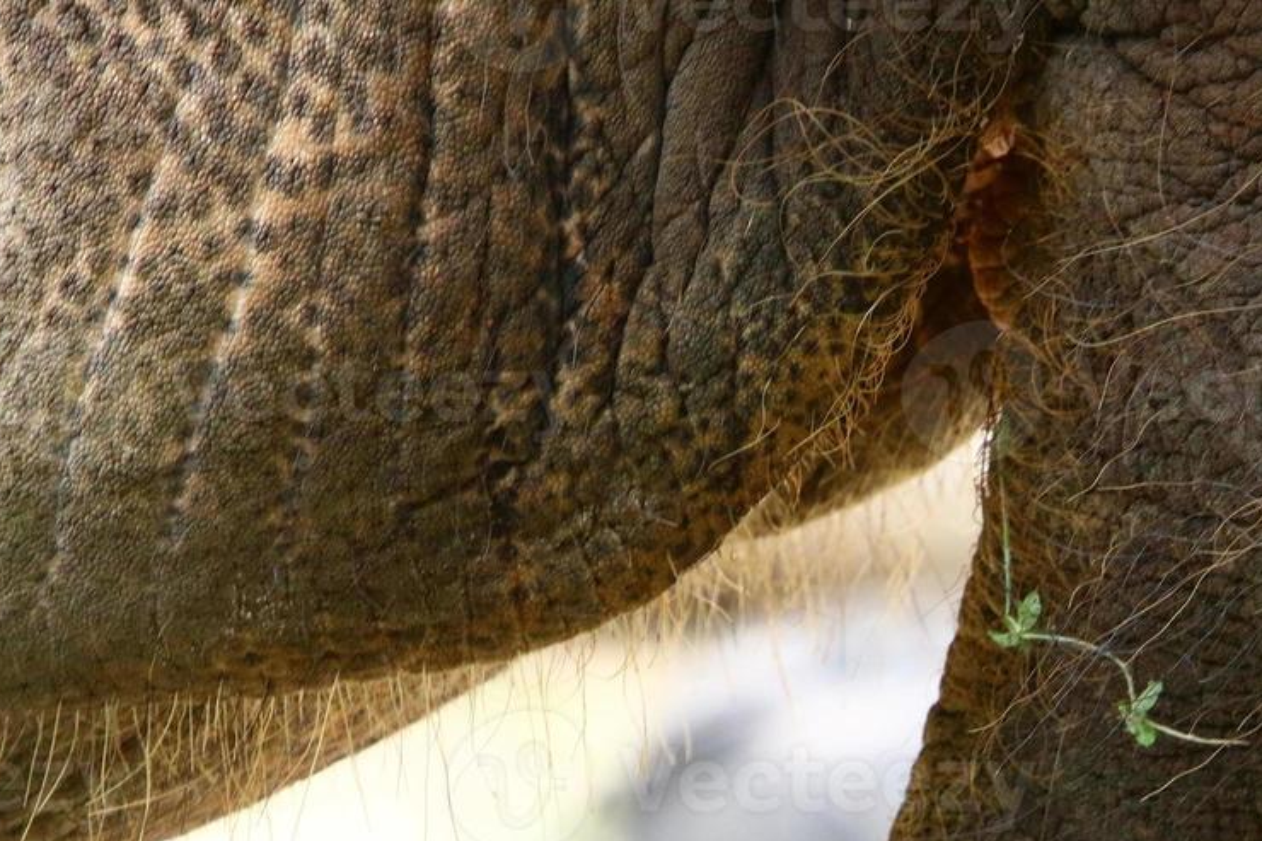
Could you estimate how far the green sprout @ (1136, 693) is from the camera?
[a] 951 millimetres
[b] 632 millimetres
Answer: a
